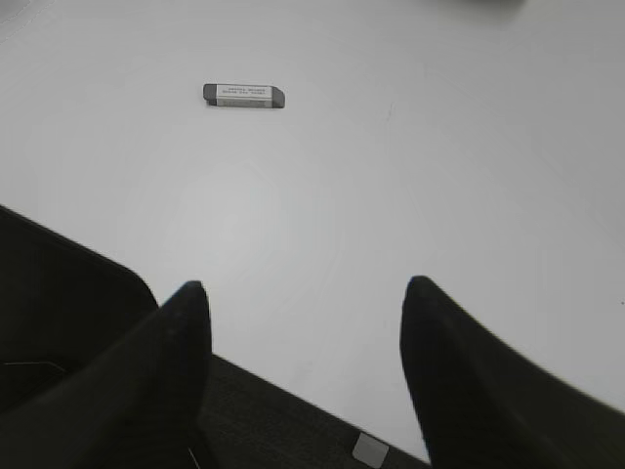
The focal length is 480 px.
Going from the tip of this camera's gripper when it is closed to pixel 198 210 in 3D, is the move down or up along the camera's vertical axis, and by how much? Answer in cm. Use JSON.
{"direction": "up", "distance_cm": 3.0}

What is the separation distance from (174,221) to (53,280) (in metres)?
0.82

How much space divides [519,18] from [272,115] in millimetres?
257

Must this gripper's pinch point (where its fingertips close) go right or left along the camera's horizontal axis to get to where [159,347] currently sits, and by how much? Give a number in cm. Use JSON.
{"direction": "left", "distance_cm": 2.7}

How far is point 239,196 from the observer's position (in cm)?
35.5

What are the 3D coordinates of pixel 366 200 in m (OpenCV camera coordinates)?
(0.039, -0.012, 0.362)

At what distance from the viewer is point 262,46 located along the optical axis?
16.38 inches

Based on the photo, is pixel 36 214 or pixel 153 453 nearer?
pixel 153 453

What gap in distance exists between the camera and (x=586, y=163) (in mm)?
391

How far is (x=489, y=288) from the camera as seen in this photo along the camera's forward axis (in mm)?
340

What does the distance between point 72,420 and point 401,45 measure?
16.55 inches

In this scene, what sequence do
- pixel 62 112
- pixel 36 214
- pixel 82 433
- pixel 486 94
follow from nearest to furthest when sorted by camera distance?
pixel 82 433, pixel 36 214, pixel 62 112, pixel 486 94

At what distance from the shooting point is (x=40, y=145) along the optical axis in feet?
1.18

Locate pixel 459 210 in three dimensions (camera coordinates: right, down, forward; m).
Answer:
(0.110, -0.005, 0.364)

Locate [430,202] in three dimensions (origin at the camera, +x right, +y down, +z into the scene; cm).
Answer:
(8.8, -1.1, 36.5)

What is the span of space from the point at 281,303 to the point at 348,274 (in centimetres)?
5.1

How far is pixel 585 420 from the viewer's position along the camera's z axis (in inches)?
2.52

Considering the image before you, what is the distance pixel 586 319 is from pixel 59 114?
415mm

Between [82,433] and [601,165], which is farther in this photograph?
[601,165]

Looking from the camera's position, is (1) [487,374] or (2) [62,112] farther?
(2) [62,112]

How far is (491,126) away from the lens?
400mm

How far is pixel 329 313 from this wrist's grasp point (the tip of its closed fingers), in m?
0.21

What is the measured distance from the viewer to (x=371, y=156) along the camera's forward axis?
37.8 centimetres

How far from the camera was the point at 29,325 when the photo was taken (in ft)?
3.19

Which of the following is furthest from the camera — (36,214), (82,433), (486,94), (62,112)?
(486,94)

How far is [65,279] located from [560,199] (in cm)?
97.5

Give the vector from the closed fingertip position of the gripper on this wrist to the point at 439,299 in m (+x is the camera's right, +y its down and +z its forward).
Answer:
(0.028, -0.007, -0.017)
